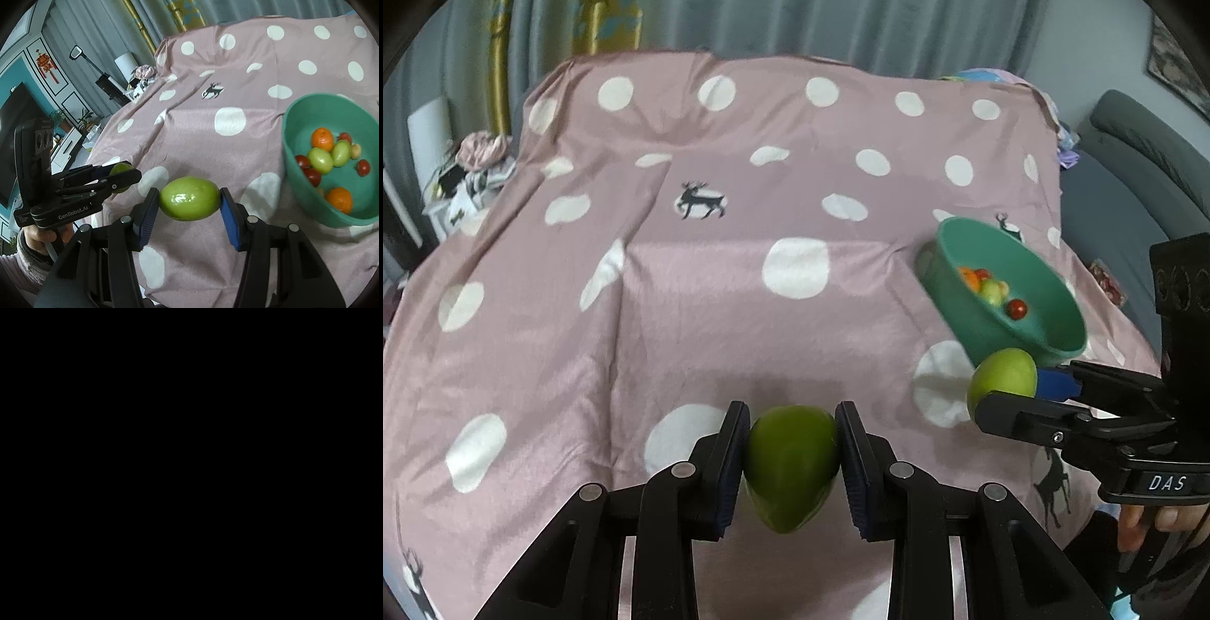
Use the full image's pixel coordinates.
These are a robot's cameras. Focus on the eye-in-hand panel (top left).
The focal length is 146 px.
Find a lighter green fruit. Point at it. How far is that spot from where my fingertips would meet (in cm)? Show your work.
Where the fingertips would meet: pixel (191, 195), depth ~ 12.9 cm
Lighter green fruit: pixel (188, 198), depth ~ 9.7 cm
Forward = object depth - fingertip depth = 9.7 - 12.9 = -3.2 cm
Right of the fingertips ~ -0.2 cm
Down from the fingertips ~ -0.6 cm
Distance = sqrt(forward**2 + right**2 + down**2) = sqrt((-3.2)**2 + (-0.2)**2 + (-0.6)**2) = 3.3 cm
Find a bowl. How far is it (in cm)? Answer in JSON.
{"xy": [293, 132], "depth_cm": 17.9}
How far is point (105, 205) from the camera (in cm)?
23.7
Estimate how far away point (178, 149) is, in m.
0.31
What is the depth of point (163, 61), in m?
0.59
